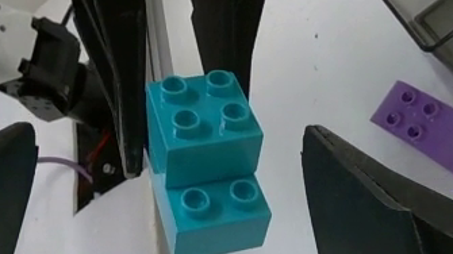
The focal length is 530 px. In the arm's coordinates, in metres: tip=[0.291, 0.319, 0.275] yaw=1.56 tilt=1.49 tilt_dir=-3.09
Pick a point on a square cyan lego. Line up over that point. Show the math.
Square cyan lego: pixel (204, 130)
Going straight down, the gripper lands at: (210, 156)
Gap right in the picture ≈ -0.001 m
Gap up in the picture ≈ 0.009 m
Picture right, in the arm's axes = (cos(yaw), sin(yaw)) = (cos(1.56), sin(1.56)) = (0.011, 1.000)
Picture up, in the arm's axes = (-sin(yaw), cos(yaw)) = (-1.000, 0.011)
Move = gap right × picture right + gap up × picture up = -0.001 × (0.011, 1.000) + 0.009 × (-1.000, 0.011) = (-0.009, -0.001) m
New position = tip + move = (0.291, 0.319) + (-0.009, -0.001) = (0.282, 0.318) m
Length of the move = √((-0.009)² + (-0.001)²) = 0.009 m
Lined up to begin with (within 0.02 m)? 0.009 < 0.02, so yes
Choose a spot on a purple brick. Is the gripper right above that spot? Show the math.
Purple brick: pixel (417, 118)
Going straight down, the gripper lands at: (210, 156)
Gap right in the picture ≈ 0.013 m
Gap up in the picture ≈ 0.083 m
Picture right, in the arm's axes = (cos(yaw), sin(yaw)) = (cos(1.56), sin(1.56)) = (0.011, 1.000)
Picture up, in the arm's axes = (-sin(yaw), cos(yaw)) = (-1.000, 0.011)
Move = gap right × picture right + gap up × picture up = 0.013 × (0.011, 1.000) + 0.083 × (-1.000, 0.011) = (-0.083, 0.014) m
New position = tip + move = (0.291, 0.319) + (-0.083, 0.014) = (0.208, 0.333) m
Length of the move = √((-0.083)² + 0.014²) = 0.084 m
Lined up (within 0.02 m)? 0.084 ≥ 0.02, so no
